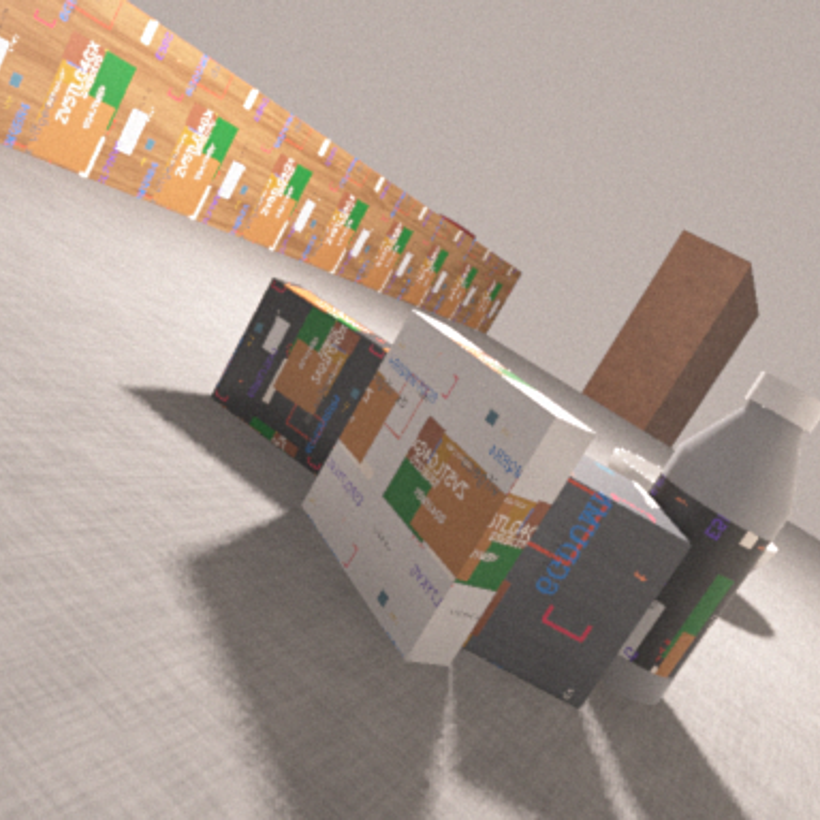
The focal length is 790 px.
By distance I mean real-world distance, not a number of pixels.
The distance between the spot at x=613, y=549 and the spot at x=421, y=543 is 7.2 cm.
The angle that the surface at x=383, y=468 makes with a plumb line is 0 deg.
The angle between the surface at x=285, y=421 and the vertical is 0 deg.
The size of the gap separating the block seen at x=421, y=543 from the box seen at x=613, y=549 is 1.4 cm.
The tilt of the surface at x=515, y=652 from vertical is 0 deg.
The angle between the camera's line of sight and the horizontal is 11 deg.
